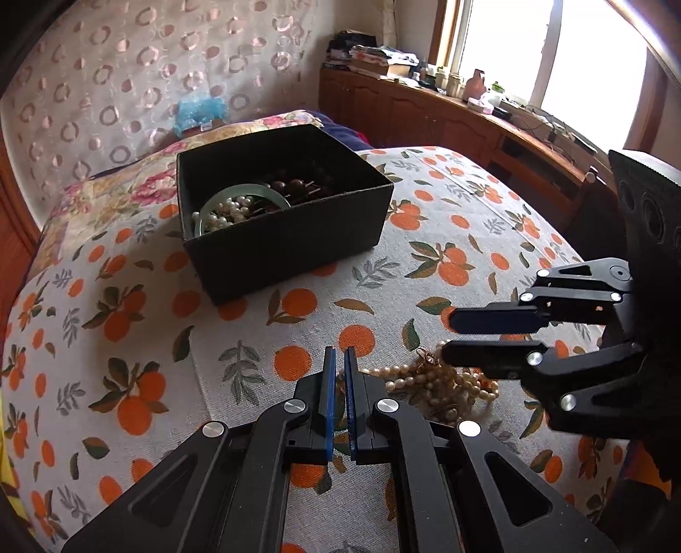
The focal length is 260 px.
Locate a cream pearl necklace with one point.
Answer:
[439, 383]

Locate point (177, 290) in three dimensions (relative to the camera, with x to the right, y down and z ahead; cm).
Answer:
(-11.2, 0.1, 15.6)

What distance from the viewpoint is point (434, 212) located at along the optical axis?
0.237 m

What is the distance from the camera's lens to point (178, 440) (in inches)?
4.00

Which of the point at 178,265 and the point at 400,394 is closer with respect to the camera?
the point at 400,394

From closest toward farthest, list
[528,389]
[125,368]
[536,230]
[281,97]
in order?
[528,389]
[125,368]
[536,230]
[281,97]

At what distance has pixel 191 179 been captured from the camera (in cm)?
18.0

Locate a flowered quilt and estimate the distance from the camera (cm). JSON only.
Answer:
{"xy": [128, 187], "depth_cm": 72.2}

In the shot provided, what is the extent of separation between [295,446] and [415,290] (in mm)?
136

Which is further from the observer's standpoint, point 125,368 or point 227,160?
point 227,160

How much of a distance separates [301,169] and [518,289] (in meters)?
0.227

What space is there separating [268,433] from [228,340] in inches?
3.48

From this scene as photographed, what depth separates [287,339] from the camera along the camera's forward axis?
0.478 feet

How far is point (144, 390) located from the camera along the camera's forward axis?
0.371ft

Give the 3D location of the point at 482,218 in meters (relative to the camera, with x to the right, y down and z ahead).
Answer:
(0.153, -0.077, 0.246)

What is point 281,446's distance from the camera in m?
0.061

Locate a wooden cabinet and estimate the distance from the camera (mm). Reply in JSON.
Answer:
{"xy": [426, 111], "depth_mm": 1124}

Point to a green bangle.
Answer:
[243, 191]

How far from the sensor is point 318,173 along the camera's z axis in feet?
0.726

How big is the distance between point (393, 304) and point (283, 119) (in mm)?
1298

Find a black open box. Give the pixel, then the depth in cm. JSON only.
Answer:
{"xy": [281, 213], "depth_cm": 12.5}

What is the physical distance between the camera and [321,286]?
0.559 feet
